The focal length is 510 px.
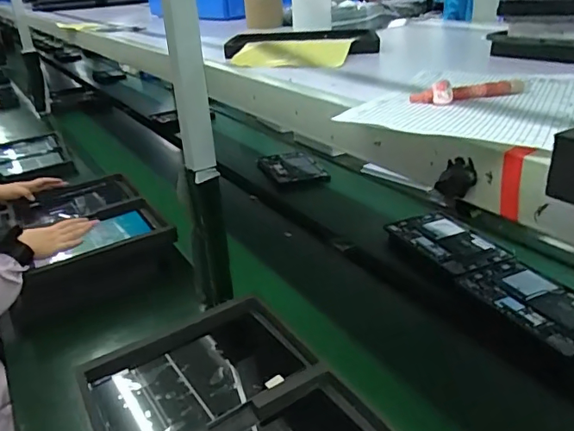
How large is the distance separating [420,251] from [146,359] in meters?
0.655

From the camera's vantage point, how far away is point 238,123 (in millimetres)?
2318

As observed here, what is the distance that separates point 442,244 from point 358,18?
2.250 ft

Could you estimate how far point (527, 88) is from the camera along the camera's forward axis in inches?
20.98

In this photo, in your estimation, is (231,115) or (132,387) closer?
(132,387)

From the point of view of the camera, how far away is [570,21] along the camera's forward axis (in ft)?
2.240

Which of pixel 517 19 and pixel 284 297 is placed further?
pixel 284 297

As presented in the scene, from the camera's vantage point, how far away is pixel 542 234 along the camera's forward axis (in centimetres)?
117.8

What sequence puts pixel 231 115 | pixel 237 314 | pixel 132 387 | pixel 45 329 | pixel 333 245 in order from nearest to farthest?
1. pixel 132 387
2. pixel 237 314
3. pixel 45 329
4. pixel 333 245
5. pixel 231 115

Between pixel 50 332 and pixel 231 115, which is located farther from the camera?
pixel 231 115

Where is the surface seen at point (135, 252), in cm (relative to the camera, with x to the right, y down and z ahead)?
(-31.3, 7.8, 106.3)

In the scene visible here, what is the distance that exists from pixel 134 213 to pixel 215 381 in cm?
63.3

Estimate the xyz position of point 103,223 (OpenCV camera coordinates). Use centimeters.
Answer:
(-41.8, 1.9, 117.2)

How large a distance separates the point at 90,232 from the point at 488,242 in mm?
884

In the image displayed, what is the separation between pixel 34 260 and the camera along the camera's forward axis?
3.379 feet

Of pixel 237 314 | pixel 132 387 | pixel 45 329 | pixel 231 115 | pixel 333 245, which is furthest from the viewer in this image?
pixel 231 115

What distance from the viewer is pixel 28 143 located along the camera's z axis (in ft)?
7.205

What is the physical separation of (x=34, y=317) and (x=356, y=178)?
0.967m

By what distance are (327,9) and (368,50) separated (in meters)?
0.420

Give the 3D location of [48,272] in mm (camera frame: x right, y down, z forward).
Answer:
(-471, 113, 1014)

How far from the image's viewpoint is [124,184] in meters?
1.443

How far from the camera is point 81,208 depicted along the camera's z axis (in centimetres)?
140.2

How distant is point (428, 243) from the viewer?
1.174 meters
